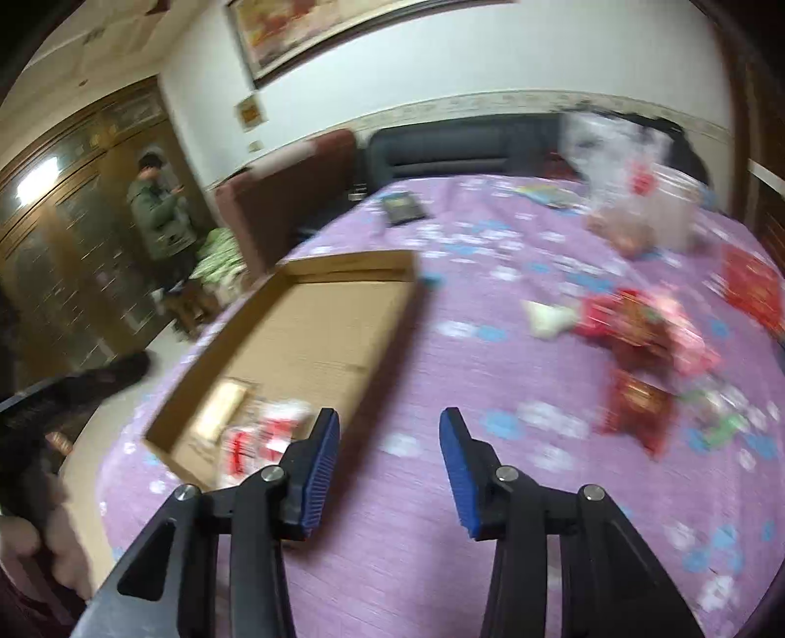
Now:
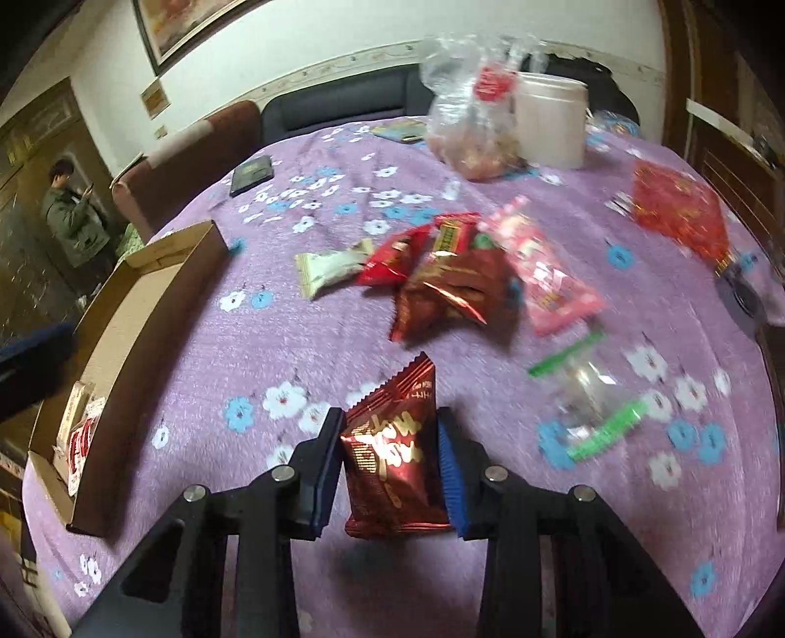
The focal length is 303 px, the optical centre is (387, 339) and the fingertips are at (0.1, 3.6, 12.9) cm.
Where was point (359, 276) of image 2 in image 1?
[580, 328]
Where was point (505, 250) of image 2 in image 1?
[671, 323]
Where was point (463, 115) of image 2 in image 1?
[620, 203]
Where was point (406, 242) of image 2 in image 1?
[610, 308]
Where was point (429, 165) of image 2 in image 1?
[588, 238]
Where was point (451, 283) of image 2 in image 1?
[658, 344]
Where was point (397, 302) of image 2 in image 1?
[607, 350]
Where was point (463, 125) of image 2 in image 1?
[620, 212]
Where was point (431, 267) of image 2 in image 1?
[639, 331]
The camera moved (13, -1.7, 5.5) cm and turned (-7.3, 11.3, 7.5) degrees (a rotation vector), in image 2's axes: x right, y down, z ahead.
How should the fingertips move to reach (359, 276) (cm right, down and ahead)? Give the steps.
Match in image 1: (580, 328)
Lens distortion: too large to triangulate
Depth by eye ≈ 18.5 cm
Right of the camera = (x - centre x) * depth / focal length = (359 - 387) * 18.5 / 303 = -1.7 cm
Down from the camera = (y - centre y) * depth / focal length = (276 - 339) * 18.5 / 303 = -3.8 cm
Offset = (right, down, depth) - fingertips = (-1.7, -3.8, 18.5) - (0.1, 3.6, 12.9) = (-1.8, -7.4, 5.6) cm
Is that point where the fingertips would close? no
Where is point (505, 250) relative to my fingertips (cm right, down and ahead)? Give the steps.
Match in image 1: (671, 323)
Lens distortion: too large to triangulate
Depth by eye ≈ 16.4 cm
Right of the camera ≈ 7.0 cm
Down from the camera ≈ -5.3 cm
Offset = (right, down, depth) - fingertips = (7.0, -5.3, 16.4) - (0.1, 3.6, 12.9) = (6.9, -8.9, 3.5) cm
Is that point where the fingertips would close? no
